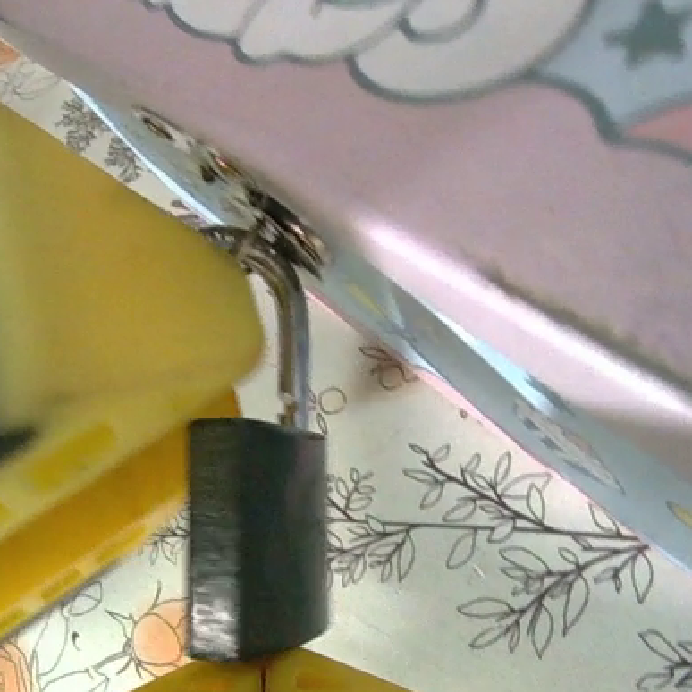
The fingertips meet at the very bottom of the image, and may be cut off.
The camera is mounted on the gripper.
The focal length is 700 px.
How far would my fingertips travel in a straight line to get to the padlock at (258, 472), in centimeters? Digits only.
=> 3.0
